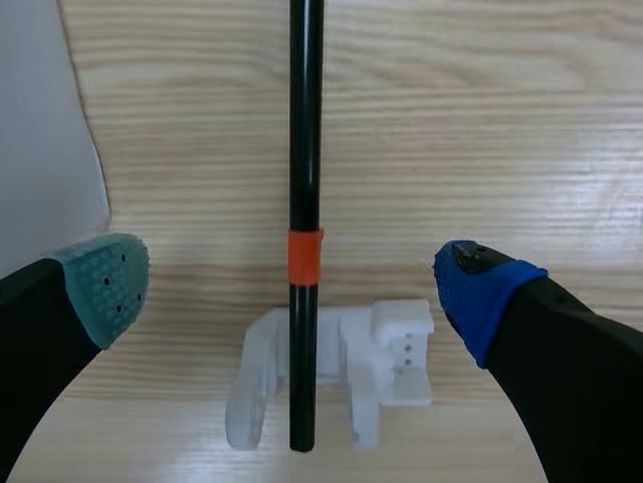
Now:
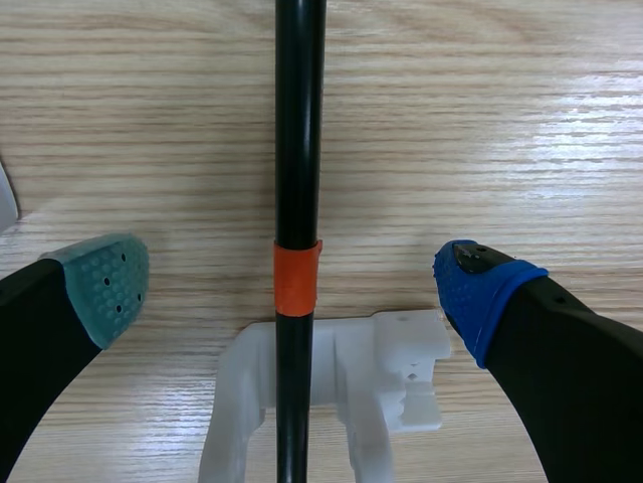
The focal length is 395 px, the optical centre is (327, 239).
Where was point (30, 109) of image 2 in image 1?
[126, 140]
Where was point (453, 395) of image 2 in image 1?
[448, 386]
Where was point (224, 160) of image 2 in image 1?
[255, 175]
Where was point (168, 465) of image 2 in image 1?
[200, 444]
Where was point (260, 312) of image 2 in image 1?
[279, 299]
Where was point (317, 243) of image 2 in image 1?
[321, 228]
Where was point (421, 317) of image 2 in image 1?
[411, 304]
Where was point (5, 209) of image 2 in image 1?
[101, 211]
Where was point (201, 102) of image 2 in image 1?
[240, 133]
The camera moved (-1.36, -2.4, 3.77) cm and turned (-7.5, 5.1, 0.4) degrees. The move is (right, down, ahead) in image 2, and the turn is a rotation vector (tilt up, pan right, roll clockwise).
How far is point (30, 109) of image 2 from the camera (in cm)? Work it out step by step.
Match in image 1: (126, 140)
Lens distortion: small
Corrected for the turn = (126, 140) rotated by (7.5, -5.1, -0.4) degrees = (68, 77)
Shift in x = 68 - 30 = 38 px
Pixels from centre = 68 - 327 = -259 px
Depth = (focal length · move right - pixels from centre · move ahead) / shift = (395 · (-1.36) - (-259) · 3.77) / 38 = (-537.2 - (-976.43)) / 38 = 439.23 / 38 = 11.6 cm
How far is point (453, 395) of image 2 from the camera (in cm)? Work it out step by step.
Match in image 1: (448, 386)
Lens distortion: small
Corrected for the turn = (448, 386) rotated by (7.5, -5.1, -0.4) degrees = (407, 326)
Shift in y = 326 - 395 = -69 px
Pixels from centre = 326 - 239 = 87 px
Depth = (focal length · move down - pixels from centre · move ahead) / shift = (395 · (-2.4) - 87 · 3.77) / (-69) = (-948 - 327.99) / (-69) = -1275.99 / (-69) = 18.5 cm
